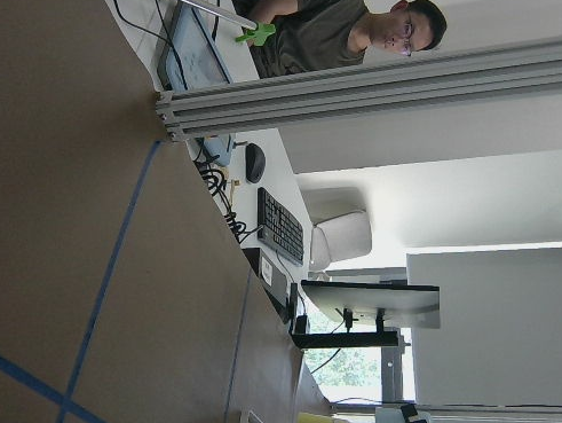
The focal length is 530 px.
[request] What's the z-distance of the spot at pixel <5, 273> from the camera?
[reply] It's roughly 43.6 cm from the lens.
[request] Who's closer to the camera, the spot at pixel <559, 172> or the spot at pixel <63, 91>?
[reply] The spot at pixel <63, 91> is closer to the camera.
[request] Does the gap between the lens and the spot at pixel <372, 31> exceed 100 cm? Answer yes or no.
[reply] yes
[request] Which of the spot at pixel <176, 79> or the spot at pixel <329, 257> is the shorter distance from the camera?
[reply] The spot at pixel <176, 79>, by the look of it.
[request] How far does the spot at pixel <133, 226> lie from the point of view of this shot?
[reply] The spot at pixel <133, 226> sits about 63.1 cm away.
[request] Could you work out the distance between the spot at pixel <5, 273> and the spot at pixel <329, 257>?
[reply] Just about 258.7 cm.
